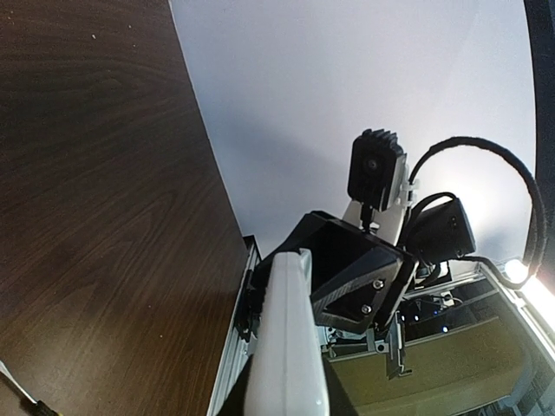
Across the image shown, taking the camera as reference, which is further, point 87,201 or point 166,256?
point 166,256

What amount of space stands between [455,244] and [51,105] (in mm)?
410

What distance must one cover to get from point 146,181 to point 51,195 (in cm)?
17.0

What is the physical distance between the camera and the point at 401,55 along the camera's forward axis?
1.975 ft

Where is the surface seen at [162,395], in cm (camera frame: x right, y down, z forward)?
(-14.8, 21.6, 28.6)

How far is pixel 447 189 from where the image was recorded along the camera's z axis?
2.413 feet

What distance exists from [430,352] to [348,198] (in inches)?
105.04

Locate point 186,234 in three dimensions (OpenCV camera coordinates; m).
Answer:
(-0.161, 0.029, 0.462)

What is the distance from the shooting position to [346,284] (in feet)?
0.542

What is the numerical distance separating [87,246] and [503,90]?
966 mm

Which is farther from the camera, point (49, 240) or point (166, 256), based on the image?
point (166, 256)

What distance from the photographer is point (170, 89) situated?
0.488 m

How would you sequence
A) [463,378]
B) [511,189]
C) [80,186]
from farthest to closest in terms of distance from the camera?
[463,378]
[511,189]
[80,186]

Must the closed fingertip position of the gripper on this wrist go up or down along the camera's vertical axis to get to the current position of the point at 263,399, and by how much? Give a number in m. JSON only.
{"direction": "up", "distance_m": 0.018}

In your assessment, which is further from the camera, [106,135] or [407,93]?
[407,93]

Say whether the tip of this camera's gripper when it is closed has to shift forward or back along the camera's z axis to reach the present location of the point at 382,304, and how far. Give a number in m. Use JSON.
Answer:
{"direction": "forward", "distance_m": 0.117}

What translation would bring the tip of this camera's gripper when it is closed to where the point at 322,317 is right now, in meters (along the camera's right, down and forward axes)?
(0.021, 0.008, 0.076)

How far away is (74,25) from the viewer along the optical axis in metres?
0.235

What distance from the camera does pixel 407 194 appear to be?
0.222m

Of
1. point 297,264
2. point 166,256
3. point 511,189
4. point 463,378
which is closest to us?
point 297,264

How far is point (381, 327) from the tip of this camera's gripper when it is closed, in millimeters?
144

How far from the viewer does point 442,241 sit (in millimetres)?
240

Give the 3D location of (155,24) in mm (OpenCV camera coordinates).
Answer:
(-254, -377, 449)

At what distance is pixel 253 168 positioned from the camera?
0.731m

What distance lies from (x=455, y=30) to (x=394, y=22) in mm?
175

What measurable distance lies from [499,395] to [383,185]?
3580 millimetres

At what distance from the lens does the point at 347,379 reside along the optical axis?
2.594m
